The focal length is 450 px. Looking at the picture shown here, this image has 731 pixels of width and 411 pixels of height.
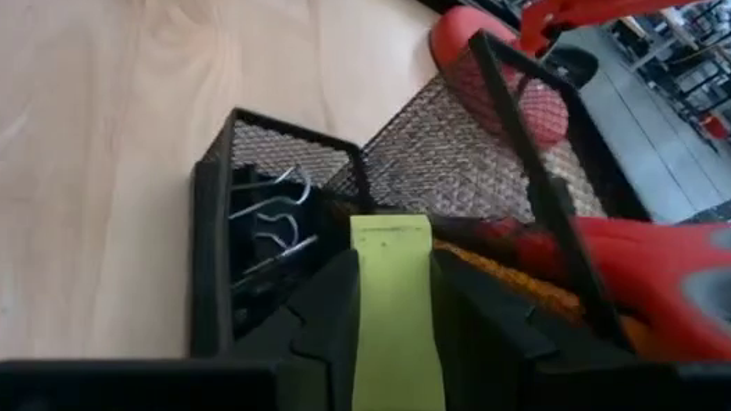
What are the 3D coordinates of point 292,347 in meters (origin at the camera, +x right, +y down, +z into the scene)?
(-0.010, 0.019, 0.062)

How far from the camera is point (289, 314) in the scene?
0.07m

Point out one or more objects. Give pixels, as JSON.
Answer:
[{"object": "binder clips", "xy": [266, 222]}]

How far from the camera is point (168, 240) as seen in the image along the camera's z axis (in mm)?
149

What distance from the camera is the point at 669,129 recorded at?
3.86 metres

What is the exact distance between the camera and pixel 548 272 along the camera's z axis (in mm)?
106

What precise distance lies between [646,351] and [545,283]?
0.02m

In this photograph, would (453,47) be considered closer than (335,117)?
No

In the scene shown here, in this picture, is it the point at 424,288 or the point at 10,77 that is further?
the point at 10,77

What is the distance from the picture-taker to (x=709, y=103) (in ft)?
12.78

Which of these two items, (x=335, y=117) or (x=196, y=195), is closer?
(x=196, y=195)

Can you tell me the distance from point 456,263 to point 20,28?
0.17 metres

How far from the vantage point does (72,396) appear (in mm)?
34

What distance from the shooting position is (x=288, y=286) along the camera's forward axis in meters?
0.15

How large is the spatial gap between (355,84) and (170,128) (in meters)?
0.13

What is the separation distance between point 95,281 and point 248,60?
0.13 m

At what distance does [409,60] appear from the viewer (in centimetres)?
33.3

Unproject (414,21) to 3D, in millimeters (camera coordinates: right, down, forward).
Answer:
(41, -155, 375)
